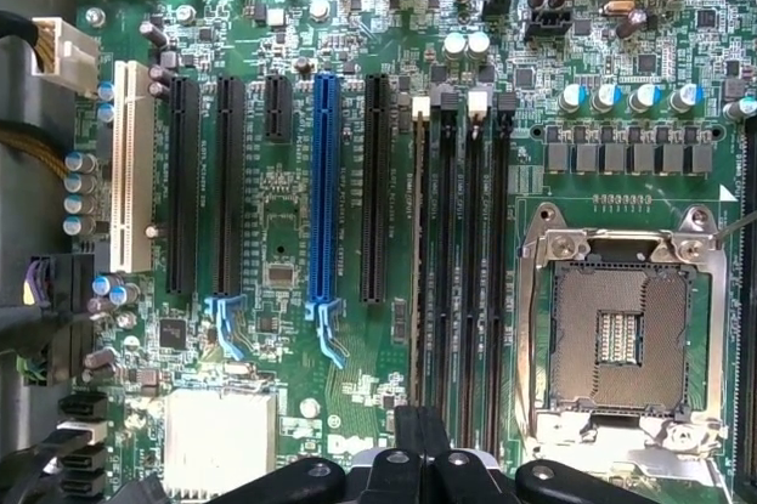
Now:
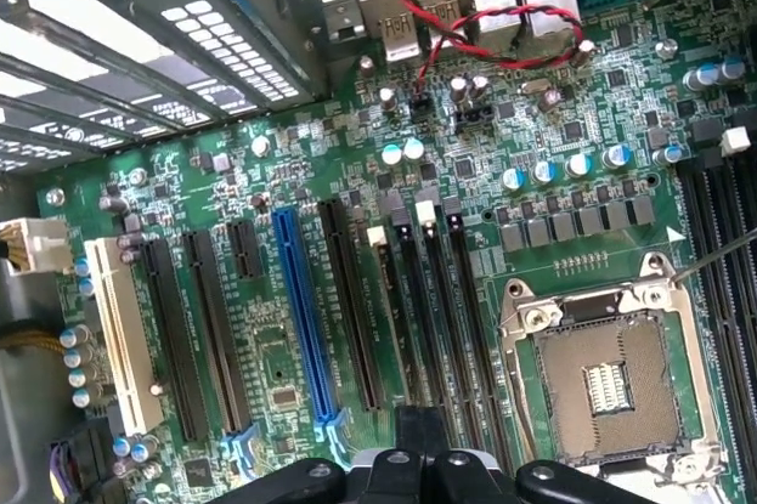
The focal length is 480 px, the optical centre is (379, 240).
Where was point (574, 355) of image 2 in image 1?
[592, 295]
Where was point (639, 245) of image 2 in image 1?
[687, 198]
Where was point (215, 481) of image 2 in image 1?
[188, 345]
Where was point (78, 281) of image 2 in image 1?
[98, 107]
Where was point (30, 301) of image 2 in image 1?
[44, 116]
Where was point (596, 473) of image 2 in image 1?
[585, 423]
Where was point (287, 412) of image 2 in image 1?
[279, 290]
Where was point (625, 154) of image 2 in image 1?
[697, 95]
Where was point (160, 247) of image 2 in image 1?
[192, 88]
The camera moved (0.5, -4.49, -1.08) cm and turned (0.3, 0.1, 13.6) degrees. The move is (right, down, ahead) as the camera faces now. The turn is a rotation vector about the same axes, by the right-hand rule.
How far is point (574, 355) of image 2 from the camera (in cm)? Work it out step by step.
In image 1: (592, 295)
Lens distortion: small
Corrected for the turn = (592, 295) rotated by (-0.3, -0.1, -13.6) degrees = (598, 246)
Shift in y = 246 - 355 = -109 px
Pixels from centre = 246 - 240 = 6 px
Depth = (focal length * move down - pixels from centre * move ahead) / shift = (480 * (-4.49) - 6 * (-1.08)) / (-109) = (-2155.2 - (-6.48)) / (-109) = -2148.72 / (-109) = 19.7 cm
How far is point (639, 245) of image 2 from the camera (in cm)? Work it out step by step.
In image 1: (687, 198)
Lens distortion: small
Corrected for the turn = (687, 198) rotated by (-0.3, -0.1, -13.6) degrees = (667, 130)
Shift in y = 130 - 245 = -115 px
Pixels from centre = 130 - 240 = -110 px
Depth = (focal length * move down - pixels from centre * move ahead) / shift = (480 * (-4.49) - (-110) * (-1.08)) / (-115) = (-2155.2 - 118.8) / (-115) = -2274 / (-115) = 19.8 cm
